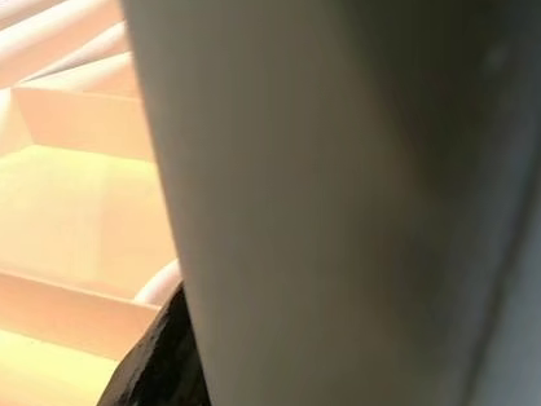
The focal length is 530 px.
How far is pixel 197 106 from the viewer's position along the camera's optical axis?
0.050 metres

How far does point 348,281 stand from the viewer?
51 mm

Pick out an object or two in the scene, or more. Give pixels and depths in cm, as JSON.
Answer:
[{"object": "leg", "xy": [375, 189], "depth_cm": 4.6}]

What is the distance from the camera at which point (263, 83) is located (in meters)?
0.045

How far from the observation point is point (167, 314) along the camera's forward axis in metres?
0.070

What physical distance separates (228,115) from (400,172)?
0.054 feet

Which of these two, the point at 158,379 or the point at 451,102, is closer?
the point at 451,102

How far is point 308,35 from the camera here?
4.2 cm

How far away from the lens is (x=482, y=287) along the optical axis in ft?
0.158

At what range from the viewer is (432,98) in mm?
41

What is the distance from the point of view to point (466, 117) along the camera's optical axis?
41 millimetres

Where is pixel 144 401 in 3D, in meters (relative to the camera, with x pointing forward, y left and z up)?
(0.061, 0.014, -0.023)

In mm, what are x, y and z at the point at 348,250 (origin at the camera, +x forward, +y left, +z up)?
(49, -7, -4)
